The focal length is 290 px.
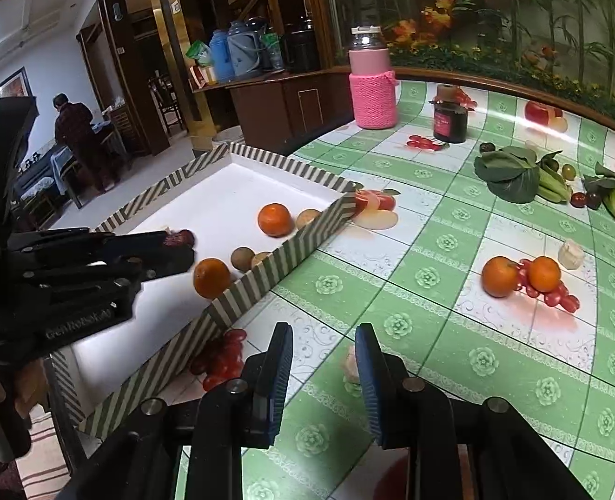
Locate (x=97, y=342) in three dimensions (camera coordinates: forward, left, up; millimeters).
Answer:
(218, 212, -89)

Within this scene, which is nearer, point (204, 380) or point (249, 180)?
point (204, 380)

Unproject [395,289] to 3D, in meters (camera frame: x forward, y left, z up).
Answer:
(0.219, -0.070, -0.031)

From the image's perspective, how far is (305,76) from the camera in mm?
1265

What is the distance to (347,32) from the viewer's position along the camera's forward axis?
112.6 centimetres

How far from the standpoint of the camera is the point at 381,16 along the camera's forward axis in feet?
3.19

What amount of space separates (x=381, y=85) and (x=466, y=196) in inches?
9.71

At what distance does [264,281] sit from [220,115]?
2100mm

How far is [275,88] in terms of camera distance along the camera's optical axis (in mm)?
1319

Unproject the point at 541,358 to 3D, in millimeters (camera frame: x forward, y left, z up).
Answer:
(144, -169, -78)

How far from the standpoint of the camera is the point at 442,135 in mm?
396

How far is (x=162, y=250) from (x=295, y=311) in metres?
0.11

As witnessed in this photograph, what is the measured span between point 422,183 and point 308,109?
1289 millimetres

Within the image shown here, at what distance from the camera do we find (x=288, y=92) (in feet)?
4.36

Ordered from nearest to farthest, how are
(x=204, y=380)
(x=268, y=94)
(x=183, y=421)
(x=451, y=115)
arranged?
(x=183, y=421)
(x=204, y=380)
(x=451, y=115)
(x=268, y=94)

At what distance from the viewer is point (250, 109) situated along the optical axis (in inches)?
59.99

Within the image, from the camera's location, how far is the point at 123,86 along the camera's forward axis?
8.390ft

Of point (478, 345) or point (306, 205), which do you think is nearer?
point (478, 345)

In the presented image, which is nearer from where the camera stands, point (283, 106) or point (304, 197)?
point (304, 197)

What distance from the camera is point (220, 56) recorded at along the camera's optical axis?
1389mm

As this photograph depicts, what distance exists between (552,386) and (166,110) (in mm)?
4918

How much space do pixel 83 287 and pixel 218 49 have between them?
5.935ft

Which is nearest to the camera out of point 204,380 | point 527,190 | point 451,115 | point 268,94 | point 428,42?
point 204,380
